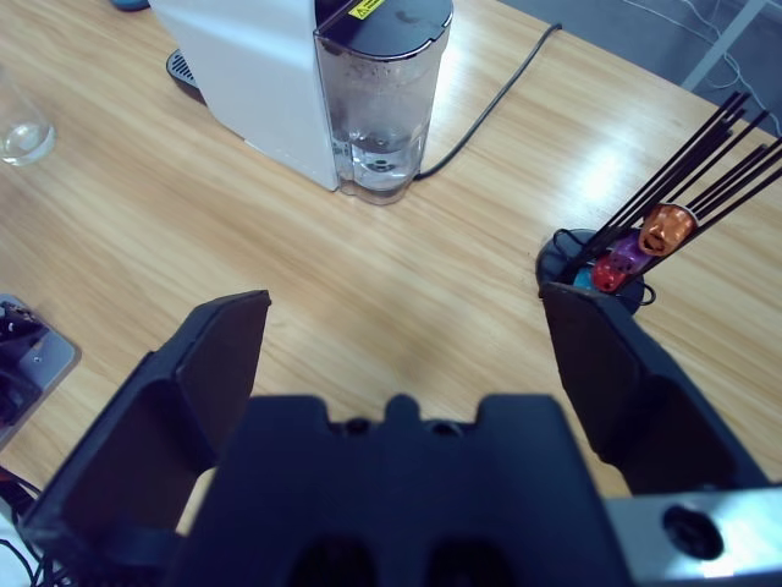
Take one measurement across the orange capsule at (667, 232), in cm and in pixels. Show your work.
Real span ≈ 2.8 cm
Edges: (648, 215), (679, 243)
Apparent span = √((679 − 648)² + (243 − 215)²) = 42 px
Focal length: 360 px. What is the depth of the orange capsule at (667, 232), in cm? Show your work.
Depth = focal length × real span / apparent span = 360 × 2.8 / 42 = 24.0 cm
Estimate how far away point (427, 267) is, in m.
0.381
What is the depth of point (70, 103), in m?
0.427
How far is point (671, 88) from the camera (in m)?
0.496
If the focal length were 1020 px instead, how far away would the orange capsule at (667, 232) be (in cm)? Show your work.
Depth = focal length × real span / apparent span = 1020 × 2.8 / 42 = 68.0 cm
